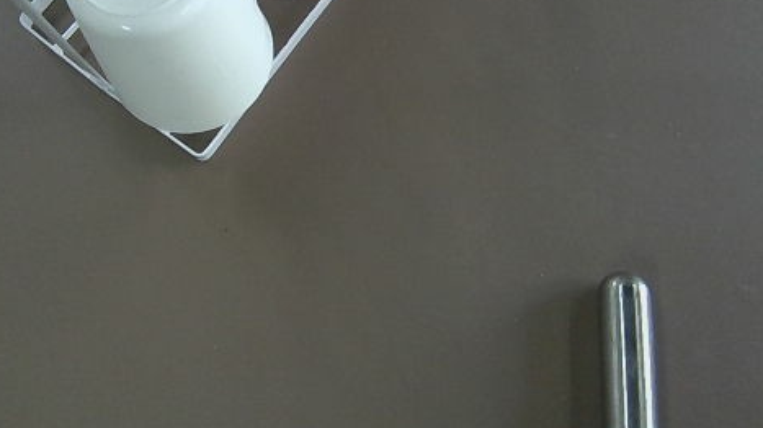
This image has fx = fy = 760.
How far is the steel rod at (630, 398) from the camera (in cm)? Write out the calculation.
Real size ≈ 2.4 cm
Edge pixels: (604, 400), (656, 398)
Size in the image = √((656 - 604)² + (400 - 398)²) = 52 px
Distance from the camera = focal length · real size / size in the image = 760 · 2.4 / 52 = 35.1 cm
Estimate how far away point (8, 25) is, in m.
0.437
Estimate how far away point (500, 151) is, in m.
0.410
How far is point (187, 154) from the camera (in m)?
0.417
